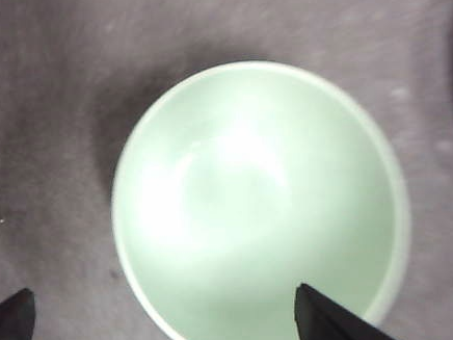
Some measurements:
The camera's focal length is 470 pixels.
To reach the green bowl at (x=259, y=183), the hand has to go right.
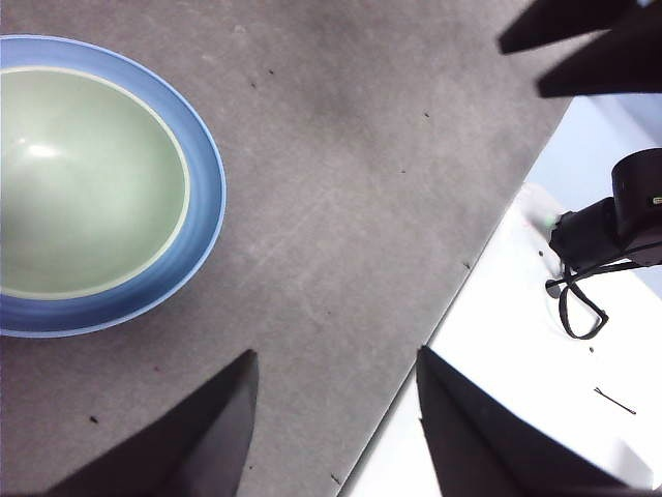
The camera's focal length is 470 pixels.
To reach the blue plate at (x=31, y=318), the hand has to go left.
